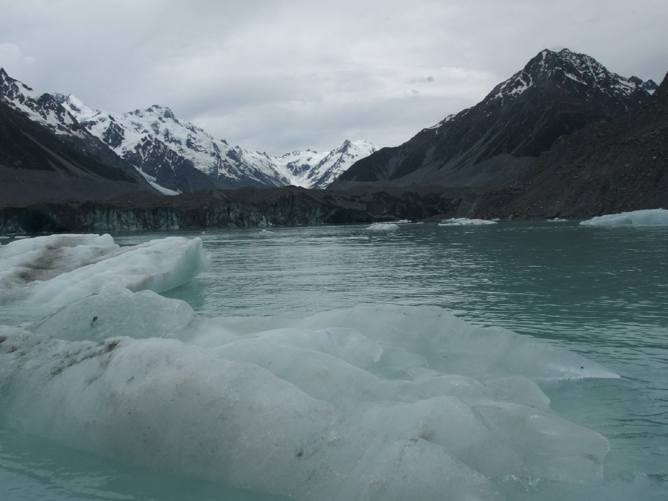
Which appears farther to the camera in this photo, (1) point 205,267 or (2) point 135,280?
(1) point 205,267

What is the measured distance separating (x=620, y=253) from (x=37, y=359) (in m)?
22.2

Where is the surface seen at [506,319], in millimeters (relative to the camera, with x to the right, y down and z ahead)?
(3273, 1304, 10717)

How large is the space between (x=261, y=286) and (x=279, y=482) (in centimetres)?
1290

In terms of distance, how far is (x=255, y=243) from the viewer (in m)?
43.7

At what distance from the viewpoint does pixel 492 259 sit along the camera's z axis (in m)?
22.9

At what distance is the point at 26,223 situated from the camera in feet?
242

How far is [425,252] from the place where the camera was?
28.5 meters

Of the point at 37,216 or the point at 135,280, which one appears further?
the point at 37,216

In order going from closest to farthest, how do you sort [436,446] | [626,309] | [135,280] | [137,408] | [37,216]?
[436,446] → [137,408] → [626,309] → [135,280] → [37,216]

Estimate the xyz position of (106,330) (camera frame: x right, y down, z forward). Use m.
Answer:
(-3.23, 1.14, 7.67)

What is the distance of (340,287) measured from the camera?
16.2m

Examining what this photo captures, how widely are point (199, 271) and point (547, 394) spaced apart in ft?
52.2

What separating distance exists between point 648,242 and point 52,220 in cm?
7406

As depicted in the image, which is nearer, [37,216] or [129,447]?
[129,447]

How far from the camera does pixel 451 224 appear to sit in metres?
70.9

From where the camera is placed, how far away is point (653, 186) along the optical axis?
5554 cm

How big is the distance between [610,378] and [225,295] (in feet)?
34.4

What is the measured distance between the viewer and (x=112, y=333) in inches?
299

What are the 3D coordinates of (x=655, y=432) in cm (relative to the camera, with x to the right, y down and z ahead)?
(287, 163, 518)

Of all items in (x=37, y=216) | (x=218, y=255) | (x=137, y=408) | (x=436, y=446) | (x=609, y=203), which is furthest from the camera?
(x=37, y=216)

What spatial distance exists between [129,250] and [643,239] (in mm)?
25889

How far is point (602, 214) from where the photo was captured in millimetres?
60664
